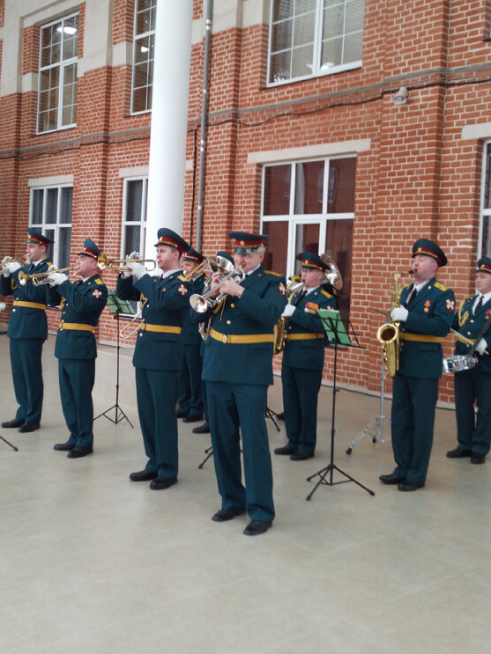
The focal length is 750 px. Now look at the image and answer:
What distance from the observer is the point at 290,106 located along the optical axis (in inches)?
437

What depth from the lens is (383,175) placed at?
9.75 m

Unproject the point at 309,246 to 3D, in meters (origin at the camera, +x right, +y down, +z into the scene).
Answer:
(0.96, -1.23, 11.23)

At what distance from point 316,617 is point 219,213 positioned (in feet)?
29.3

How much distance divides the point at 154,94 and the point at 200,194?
2.98 meters

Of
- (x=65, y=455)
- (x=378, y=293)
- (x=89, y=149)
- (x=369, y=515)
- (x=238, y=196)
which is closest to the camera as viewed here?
(x=369, y=515)

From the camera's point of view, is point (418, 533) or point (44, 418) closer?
point (418, 533)

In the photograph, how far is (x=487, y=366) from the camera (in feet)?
23.8

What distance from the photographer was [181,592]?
4025 mm

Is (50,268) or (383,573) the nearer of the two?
(383,573)

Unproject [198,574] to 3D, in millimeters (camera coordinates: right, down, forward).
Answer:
(-266, 1375, 4274)

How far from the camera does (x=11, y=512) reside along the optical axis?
5083 mm

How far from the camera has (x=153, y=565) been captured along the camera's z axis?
4351 millimetres

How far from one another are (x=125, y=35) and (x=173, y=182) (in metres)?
6.15

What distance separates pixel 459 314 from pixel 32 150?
1208 centimetres

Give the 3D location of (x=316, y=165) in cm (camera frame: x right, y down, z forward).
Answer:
(105, -241, 1107)

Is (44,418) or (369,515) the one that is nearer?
(369,515)

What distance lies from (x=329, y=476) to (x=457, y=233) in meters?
4.17

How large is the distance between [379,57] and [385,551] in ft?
24.0

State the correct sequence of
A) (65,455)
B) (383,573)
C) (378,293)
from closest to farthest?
(383,573)
(65,455)
(378,293)

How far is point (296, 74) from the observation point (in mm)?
11419

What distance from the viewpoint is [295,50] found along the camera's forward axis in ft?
37.4

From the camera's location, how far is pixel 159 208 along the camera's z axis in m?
9.54
